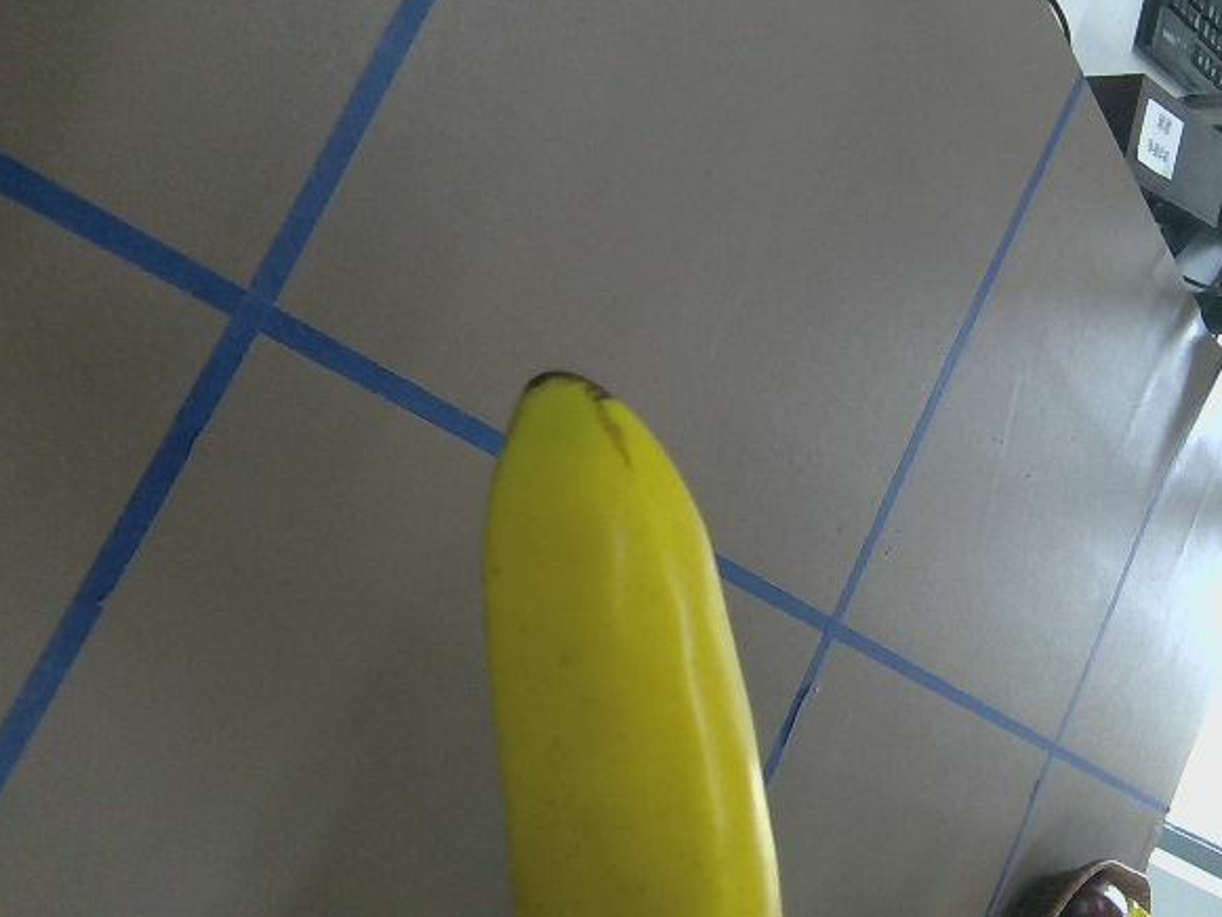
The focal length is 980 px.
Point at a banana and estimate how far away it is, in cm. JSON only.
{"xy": [640, 831], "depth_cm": 12.7}
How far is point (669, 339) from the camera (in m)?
0.448
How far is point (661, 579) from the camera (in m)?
0.137
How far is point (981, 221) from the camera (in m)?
0.596
